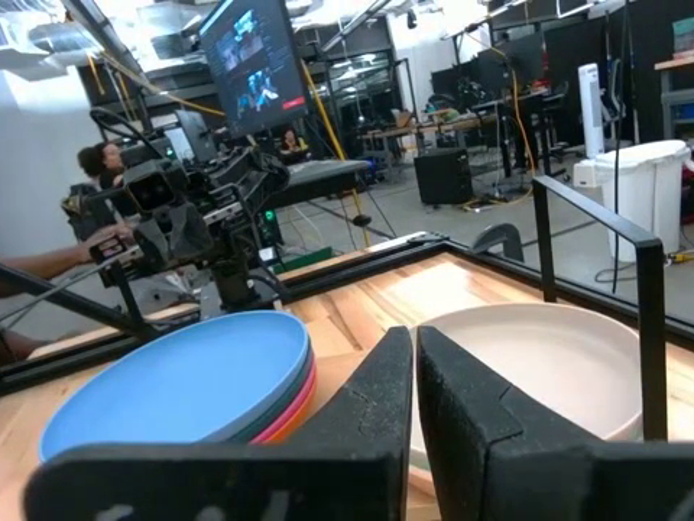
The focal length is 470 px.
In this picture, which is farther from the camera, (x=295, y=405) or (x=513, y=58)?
(x=513, y=58)

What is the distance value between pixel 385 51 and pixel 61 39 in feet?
9.736

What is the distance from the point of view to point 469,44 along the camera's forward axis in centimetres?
449.1

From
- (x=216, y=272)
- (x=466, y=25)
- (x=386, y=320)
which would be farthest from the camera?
(x=466, y=25)

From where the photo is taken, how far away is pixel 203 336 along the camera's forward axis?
0.442 metres

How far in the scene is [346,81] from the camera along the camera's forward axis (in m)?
4.673

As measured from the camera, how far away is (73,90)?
4404mm

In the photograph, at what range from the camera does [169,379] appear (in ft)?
1.307

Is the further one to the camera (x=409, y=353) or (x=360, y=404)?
(x=409, y=353)

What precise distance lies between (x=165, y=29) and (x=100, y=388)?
5045mm

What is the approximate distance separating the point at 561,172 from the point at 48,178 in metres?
4.618

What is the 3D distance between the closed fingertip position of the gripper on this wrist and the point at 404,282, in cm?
61.6

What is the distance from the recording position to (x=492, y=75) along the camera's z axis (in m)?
3.965

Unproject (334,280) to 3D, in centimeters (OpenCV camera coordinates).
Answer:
(-1.9, 3.2, 77.0)

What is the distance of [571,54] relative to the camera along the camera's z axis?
3933mm

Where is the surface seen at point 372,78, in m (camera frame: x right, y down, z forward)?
(0.262, -1.821, 4.706)

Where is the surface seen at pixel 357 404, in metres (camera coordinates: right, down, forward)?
(0.002, 0.021, 0.067)

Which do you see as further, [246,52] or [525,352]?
[246,52]

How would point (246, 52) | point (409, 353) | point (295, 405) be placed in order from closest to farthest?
point (409, 353) → point (295, 405) → point (246, 52)

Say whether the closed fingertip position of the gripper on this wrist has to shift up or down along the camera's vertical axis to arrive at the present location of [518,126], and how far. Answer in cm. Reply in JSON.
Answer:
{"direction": "up", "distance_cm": 119.7}

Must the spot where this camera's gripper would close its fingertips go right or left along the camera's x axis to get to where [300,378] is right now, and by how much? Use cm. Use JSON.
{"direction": "left", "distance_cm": 5.0}

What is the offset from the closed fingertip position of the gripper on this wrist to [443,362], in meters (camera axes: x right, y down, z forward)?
(0.001, -0.001, -0.025)

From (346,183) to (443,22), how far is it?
414.4 cm

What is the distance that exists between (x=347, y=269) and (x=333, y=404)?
28.67 inches

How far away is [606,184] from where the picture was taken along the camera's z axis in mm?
2463

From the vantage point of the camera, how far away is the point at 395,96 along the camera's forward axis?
15.683ft

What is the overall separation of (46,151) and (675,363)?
201.29 inches
